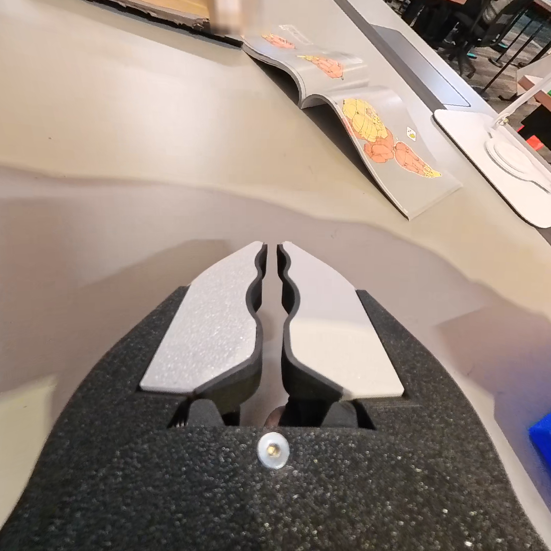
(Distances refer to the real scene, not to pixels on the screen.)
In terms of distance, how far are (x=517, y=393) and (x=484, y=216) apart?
19.7 cm

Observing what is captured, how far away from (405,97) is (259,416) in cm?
48.2

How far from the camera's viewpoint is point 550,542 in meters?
0.17

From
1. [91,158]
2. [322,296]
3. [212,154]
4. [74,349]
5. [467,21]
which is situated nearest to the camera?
[322,296]

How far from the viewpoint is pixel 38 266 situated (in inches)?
5.98

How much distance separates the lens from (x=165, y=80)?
0.26 m

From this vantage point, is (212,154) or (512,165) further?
(512,165)

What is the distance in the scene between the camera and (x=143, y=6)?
284mm

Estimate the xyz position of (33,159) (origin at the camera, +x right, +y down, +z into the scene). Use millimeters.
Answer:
(-167, -80, 180)

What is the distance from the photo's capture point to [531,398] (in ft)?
0.70

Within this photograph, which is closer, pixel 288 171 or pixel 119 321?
pixel 119 321

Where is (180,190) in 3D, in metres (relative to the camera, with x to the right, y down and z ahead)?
(-0.074, -0.066, 0.204)

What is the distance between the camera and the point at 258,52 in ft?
1.05

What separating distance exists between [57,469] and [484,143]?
0.55 m

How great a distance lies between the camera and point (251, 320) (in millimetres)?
84

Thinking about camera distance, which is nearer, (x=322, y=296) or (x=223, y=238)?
(x=322, y=296)

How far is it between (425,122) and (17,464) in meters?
0.52

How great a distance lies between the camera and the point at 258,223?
0.21 meters

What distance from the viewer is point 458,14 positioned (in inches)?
109.78

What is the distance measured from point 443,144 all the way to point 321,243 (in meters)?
0.29

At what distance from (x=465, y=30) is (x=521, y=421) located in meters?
4.40

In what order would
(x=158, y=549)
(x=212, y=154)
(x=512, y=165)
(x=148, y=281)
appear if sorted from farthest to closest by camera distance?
(x=512, y=165), (x=212, y=154), (x=148, y=281), (x=158, y=549)

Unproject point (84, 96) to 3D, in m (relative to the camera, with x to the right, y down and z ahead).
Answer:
(-0.162, -0.152, 0.218)
